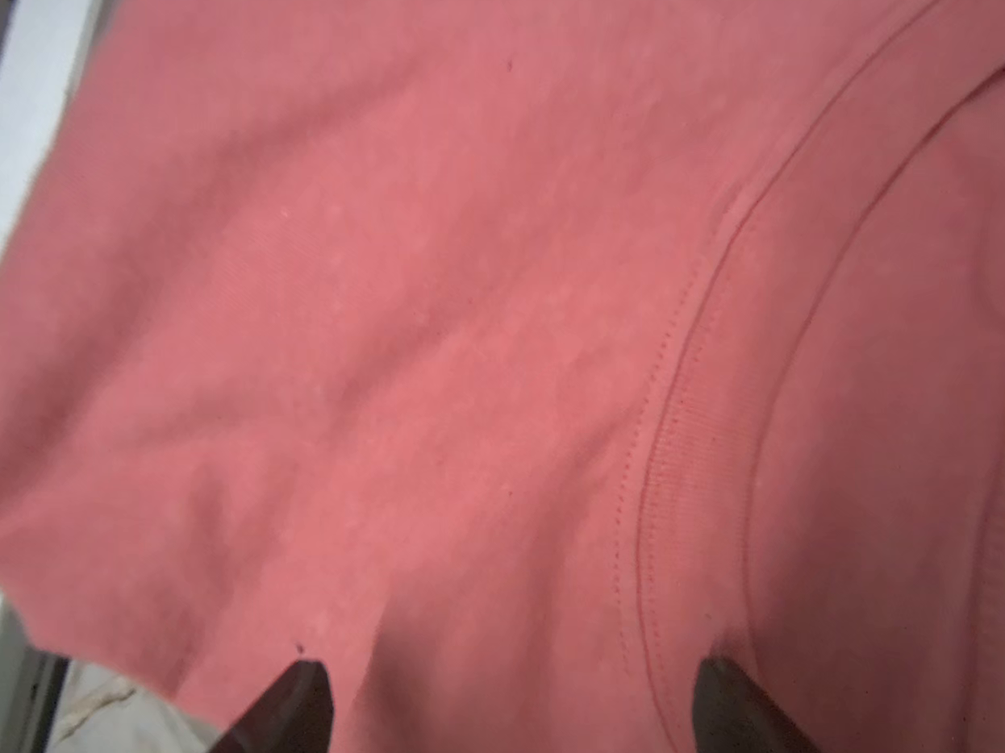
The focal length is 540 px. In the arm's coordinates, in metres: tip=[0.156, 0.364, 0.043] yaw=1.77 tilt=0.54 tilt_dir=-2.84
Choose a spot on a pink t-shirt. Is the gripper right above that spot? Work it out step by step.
Pink t-shirt: at (502, 363)
Where the gripper would land: (522, 654)
Offset right in the image ≈ -0.004 m
Offset up in the image ≈ 0.054 m
Image right, in the arm's axes = (cos(yaw), sin(yaw)) = (cos(1.77), sin(1.77)) = (-0.198, 0.980)
Image up, in the arm's axes = (-sin(yaw), cos(yaw)) = (-0.980, -0.198)
Move = offset right × image right + offset up × image up = -0.004 × (-0.198, 0.980) + 0.054 × (-0.980, -0.198) = (-0.052, -0.015) m
New position = tip + move = (0.156, 0.364) + (-0.052, -0.015) = (0.104, 0.349) m
Distance to move = √((-0.052)² + (-0.015)²) = 0.054 m
Lined up (within 0.02 m)? 0.054 ≥ 0.02, so no
